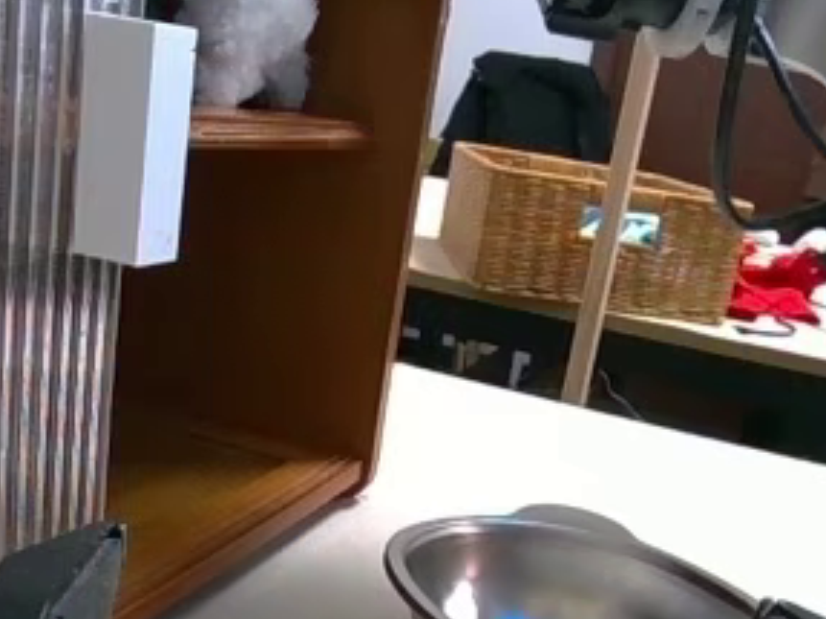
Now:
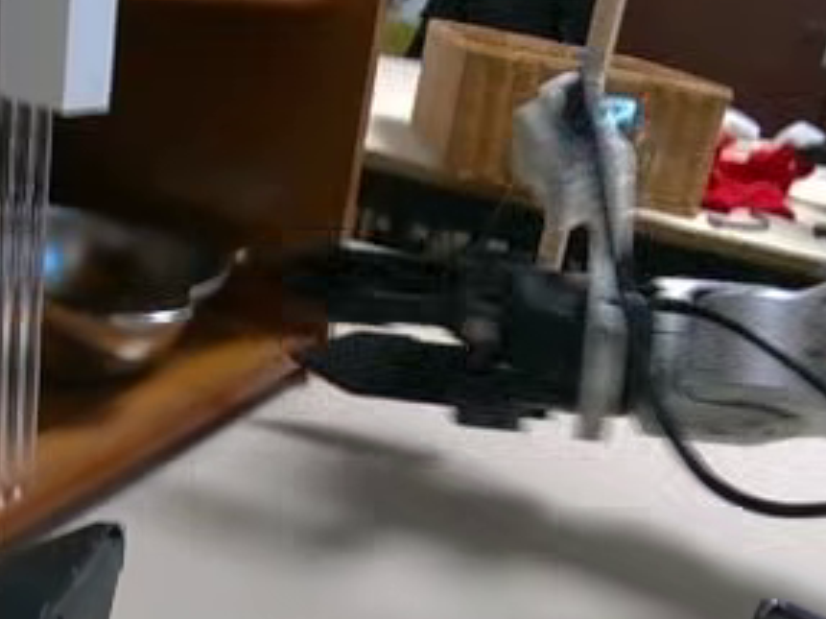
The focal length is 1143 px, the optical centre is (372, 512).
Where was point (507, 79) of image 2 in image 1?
[533, 197]
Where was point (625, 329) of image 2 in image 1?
moved
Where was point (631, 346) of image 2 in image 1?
moved
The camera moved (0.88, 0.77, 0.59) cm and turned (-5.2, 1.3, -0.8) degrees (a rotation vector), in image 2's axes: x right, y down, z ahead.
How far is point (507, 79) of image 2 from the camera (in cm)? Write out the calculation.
Match in image 1: (533, 197)
Lens distortion: small
Without the rotation = (533, 197) rotated by (5.2, -1.3, 0.8) degrees = (516, 86)
Parallax in x = 516 - 507 = 9 px, too small to triangulate
Estimated depth ~ 118.2 cm
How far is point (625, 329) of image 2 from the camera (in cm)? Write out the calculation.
Match in image 1: it moved, so can't triangulate
Estimated depth ~ 39.3 cm
